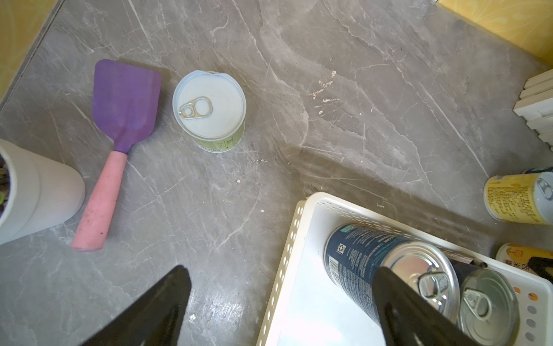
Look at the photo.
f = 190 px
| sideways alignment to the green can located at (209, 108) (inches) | left 2.9 |
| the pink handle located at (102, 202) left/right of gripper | left |
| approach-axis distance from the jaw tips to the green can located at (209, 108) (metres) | 0.152 |
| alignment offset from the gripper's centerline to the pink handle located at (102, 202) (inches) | left 7.5 / down 1.5 |
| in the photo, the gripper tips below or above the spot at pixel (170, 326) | above |
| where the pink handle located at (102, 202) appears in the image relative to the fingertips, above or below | above |
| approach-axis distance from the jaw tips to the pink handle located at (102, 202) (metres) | 0.109 |
